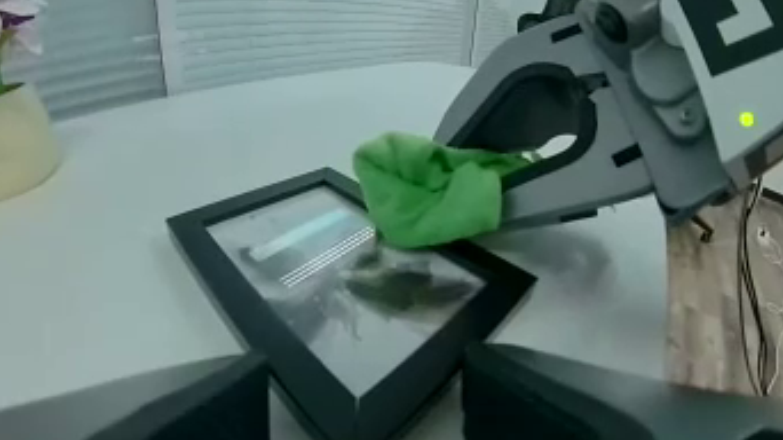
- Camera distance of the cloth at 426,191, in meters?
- About 0.158 meters.
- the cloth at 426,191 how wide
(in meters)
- About 0.046 meters.
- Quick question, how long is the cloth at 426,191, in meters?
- About 0.066 meters.
